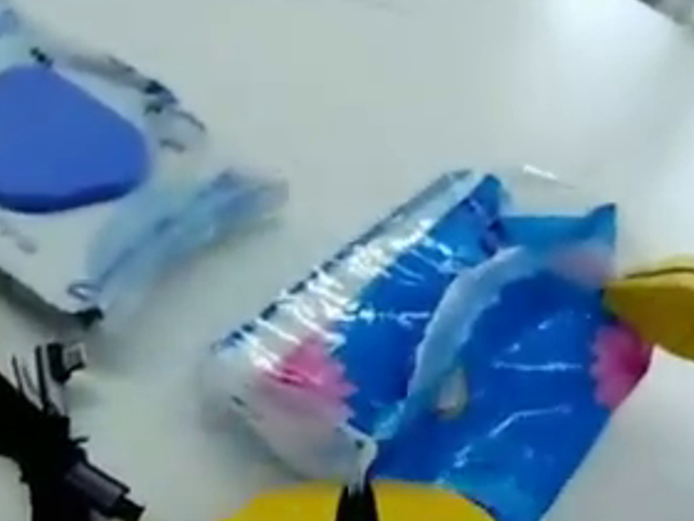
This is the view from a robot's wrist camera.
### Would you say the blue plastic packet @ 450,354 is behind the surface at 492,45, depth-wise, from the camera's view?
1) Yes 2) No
2

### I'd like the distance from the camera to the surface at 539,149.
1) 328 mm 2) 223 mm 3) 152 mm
1

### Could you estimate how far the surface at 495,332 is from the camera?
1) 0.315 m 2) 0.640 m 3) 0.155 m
3

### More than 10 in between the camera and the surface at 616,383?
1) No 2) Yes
1

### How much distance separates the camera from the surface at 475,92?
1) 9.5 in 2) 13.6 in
2

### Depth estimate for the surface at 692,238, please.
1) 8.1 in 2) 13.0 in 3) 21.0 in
2

